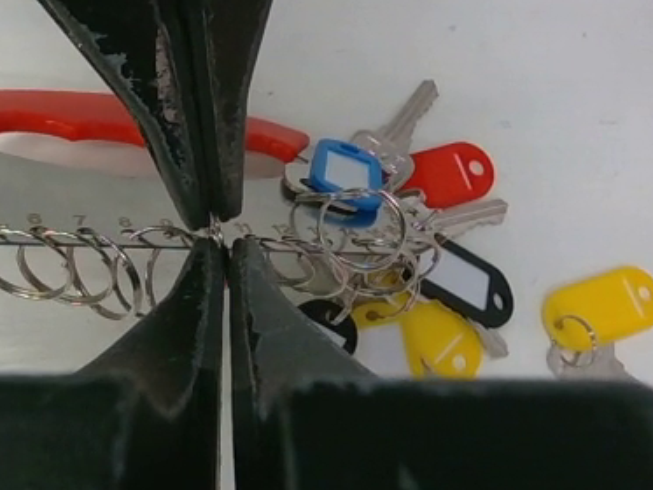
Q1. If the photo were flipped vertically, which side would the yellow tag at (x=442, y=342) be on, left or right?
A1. right

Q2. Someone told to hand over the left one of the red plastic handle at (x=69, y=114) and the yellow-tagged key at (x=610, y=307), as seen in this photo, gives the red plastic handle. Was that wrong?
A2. no

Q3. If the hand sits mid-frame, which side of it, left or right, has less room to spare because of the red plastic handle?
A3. left

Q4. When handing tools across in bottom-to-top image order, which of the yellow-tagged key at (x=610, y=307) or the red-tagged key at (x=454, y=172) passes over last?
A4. the red-tagged key

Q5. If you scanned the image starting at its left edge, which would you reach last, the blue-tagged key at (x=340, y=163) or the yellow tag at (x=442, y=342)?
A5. the yellow tag

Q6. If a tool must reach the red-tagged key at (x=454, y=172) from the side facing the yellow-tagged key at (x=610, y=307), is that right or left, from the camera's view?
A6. right

